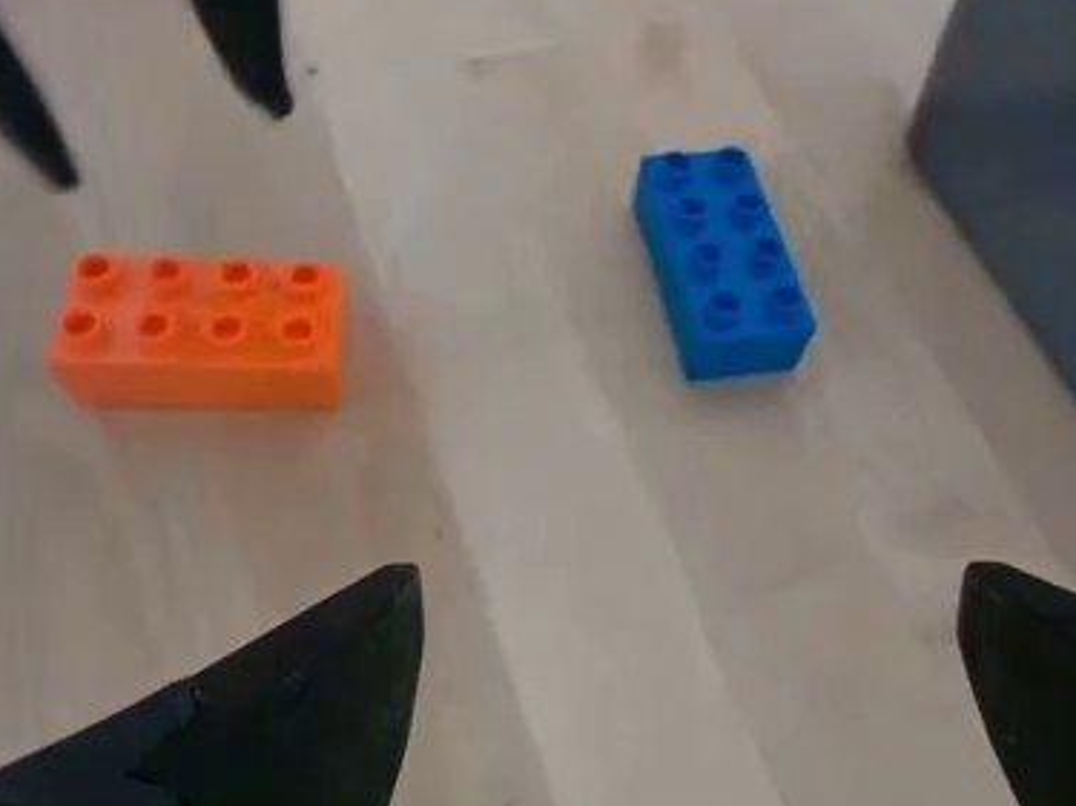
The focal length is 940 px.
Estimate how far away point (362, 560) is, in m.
0.212
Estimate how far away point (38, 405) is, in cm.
22.1
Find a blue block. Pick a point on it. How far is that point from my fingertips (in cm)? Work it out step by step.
Where the fingertips would meet: at (690, 601), depth ~ 10.9 cm
Blue block: at (724, 262), depth ~ 23.9 cm
Forward = object depth - fingertip depth = 23.9 - 10.9 = 13.0 cm
Right of the fingertips ~ 2.1 cm
Down from the fingertips ~ -6.5 cm
Straight-line distance = sqrt(forward**2 + right**2 + down**2) = sqrt(13.0**2 + 2.1**2 + (-6.5)**2) = 14.7 cm
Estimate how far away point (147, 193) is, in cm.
25.5
